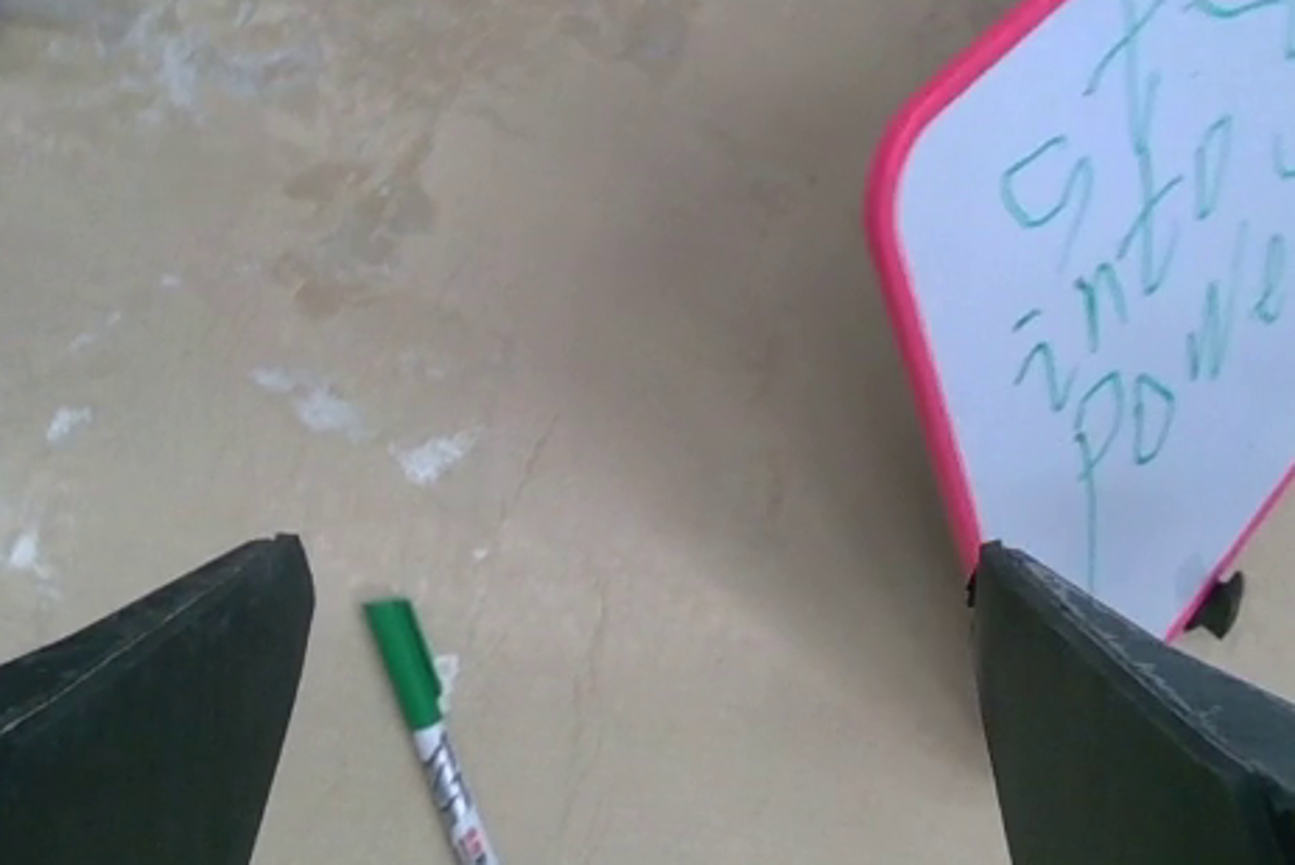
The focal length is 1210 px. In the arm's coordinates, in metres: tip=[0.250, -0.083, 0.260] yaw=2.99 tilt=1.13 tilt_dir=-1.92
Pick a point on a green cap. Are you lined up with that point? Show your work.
Green cap: at (395, 628)
Going straight down, the gripper lands at: (368, 630)
Gap right in the image ≈ 0.007 m
Gap up in the image ≈ 0.000 m
Image right, in the arm's axes = (cos(yaw), sin(yaw)) = (cos(2.99), sin(2.99)) = (-0.989, 0.151)
Image up, in the arm's axes = (-sin(yaw), cos(yaw)) = (-0.151, -0.989)
Move = gap right × image right + gap up × image up = 0.007 × (-0.989, 0.151) + 0.000 × (-0.151, -0.989) = (-0.007, 0.001) m
Target = tip + move = (0.250, -0.083) + (-0.007, 0.001) = (0.243, -0.082) m
Length of the move = √((-0.007)² + 0.001²) = 0.007 m
Lined up (within 0.02 m)? 0.007 < 0.02, so yes
